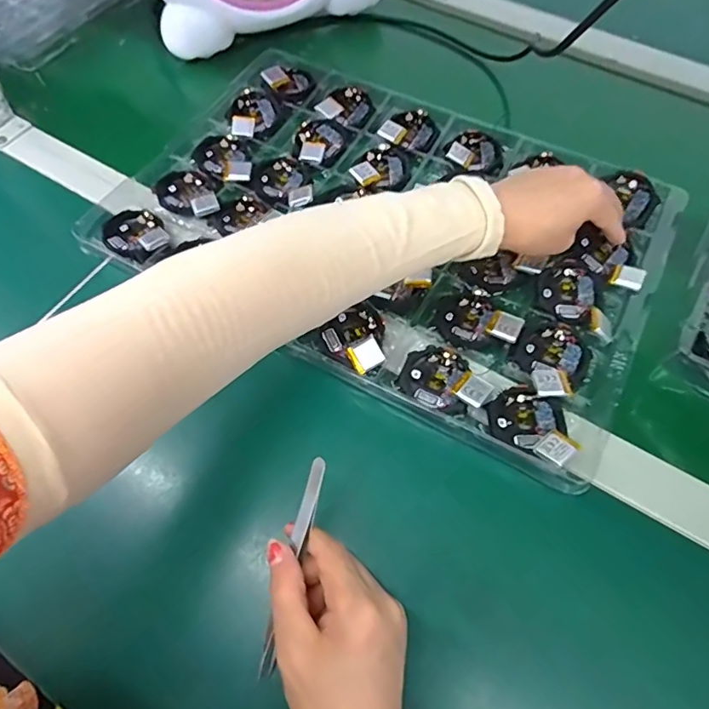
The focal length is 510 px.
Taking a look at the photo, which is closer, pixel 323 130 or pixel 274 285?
pixel 274 285

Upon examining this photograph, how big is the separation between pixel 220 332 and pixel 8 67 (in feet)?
1.74

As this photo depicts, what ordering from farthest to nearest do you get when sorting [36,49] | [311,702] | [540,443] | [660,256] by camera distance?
1. [36,49]
2. [660,256]
3. [540,443]
4. [311,702]

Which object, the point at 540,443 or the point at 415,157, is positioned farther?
the point at 415,157

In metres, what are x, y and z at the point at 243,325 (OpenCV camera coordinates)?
(-0.057, -0.015, 0.260)

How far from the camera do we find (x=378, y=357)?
36.6cm

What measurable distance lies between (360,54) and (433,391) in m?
0.46

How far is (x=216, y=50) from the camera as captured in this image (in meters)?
0.58

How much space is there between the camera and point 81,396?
8.38 inches

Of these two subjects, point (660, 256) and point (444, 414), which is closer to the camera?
point (444, 414)

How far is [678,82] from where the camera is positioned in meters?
0.53

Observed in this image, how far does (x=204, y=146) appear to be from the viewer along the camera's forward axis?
1.607 ft

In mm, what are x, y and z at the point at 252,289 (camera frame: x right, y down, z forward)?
(-51, -32, 254)

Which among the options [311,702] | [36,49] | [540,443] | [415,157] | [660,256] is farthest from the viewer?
[36,49]

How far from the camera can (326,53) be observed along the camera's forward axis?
605mm

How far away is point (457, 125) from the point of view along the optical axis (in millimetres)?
489

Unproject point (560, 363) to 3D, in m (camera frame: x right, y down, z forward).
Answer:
(0.151, 0.006, 0.371)

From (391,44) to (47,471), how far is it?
1.992 ft

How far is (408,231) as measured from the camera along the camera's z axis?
30.5cm

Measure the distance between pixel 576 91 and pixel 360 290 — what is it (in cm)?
43.3

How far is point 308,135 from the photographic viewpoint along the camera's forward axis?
1.626 feet

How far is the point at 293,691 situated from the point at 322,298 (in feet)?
0.66

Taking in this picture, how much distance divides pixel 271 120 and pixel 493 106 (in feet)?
0.86
